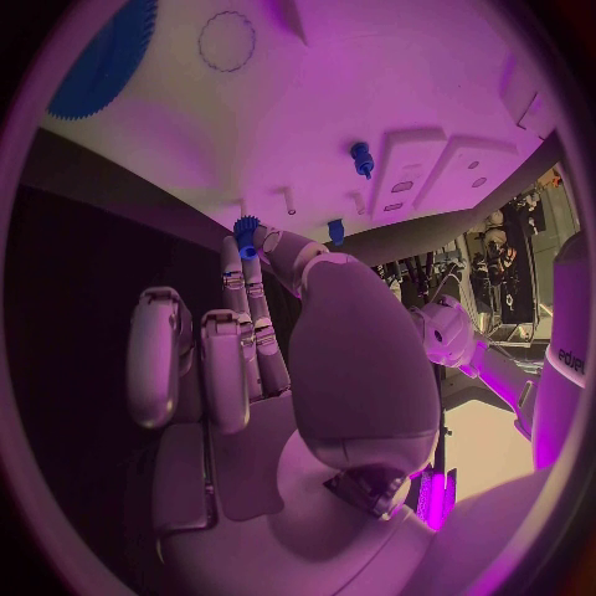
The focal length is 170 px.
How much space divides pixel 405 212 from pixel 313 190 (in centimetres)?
14.2

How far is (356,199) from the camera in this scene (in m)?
0.156

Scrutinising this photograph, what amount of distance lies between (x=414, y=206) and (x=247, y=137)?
8.27 inches

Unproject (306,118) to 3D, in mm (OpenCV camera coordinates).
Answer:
(7, -83, 76)

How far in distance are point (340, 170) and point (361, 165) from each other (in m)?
0.027

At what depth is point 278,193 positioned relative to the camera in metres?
0.136

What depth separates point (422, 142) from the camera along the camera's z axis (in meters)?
0.080

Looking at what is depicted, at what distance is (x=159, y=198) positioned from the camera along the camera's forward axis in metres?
0.100

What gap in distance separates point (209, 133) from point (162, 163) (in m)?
0.035

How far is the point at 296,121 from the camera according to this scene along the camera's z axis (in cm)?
7.6

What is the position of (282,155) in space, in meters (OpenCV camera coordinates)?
(-0.008, -0.078, 0.100)

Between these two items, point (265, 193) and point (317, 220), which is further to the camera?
point (317, 220)

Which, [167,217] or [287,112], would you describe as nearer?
[287,112]

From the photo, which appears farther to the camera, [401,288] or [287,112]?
[401,288]

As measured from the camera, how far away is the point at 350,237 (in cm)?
27.6

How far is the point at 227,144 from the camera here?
80 mm

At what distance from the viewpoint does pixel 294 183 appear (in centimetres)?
12.8
